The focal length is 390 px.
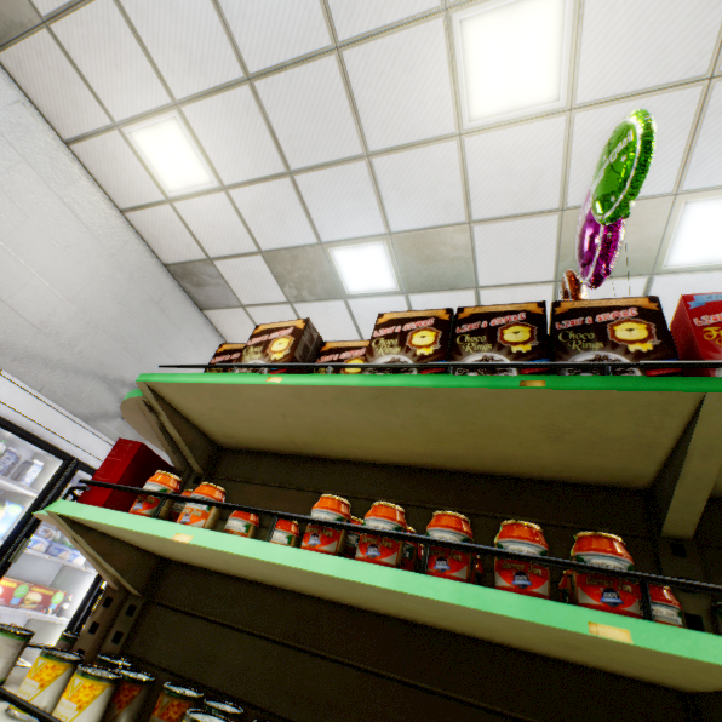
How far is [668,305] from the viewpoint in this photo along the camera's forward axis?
434 centimetres

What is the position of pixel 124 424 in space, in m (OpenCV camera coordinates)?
(-3.20, 0.86, 5.21)

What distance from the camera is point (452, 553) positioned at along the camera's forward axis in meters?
0.99

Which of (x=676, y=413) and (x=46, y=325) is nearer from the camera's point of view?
(x=676, y=413)

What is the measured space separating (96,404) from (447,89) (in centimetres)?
519

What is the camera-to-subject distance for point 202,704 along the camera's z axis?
127cm

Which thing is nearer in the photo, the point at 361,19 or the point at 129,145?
the point at 361,19

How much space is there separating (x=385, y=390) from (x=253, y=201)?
4031 millimetres

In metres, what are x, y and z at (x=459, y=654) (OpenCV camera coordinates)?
(0.33, 0.97, 1.27)

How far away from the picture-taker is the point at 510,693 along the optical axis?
1177 mm

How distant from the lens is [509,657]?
123 centimetres

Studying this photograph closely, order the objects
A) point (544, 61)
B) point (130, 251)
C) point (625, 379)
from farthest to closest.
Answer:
point (130, 251)
point (544, 61)
point (625, 379)

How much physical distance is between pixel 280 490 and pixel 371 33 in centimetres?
347

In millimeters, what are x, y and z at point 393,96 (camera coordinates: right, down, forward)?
(278, -2296, 3400)

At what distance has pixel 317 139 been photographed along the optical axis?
3.84 meters

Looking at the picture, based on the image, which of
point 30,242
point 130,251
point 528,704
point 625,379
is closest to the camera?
point 625,379

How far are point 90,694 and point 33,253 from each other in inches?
185

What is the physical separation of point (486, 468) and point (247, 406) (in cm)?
104

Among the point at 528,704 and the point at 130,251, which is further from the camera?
the point at 130,251

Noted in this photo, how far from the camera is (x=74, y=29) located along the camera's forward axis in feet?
11.8

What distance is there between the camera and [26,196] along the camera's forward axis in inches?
165

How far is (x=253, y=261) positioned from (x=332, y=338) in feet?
5.54

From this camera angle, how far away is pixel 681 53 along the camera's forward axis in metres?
2.78
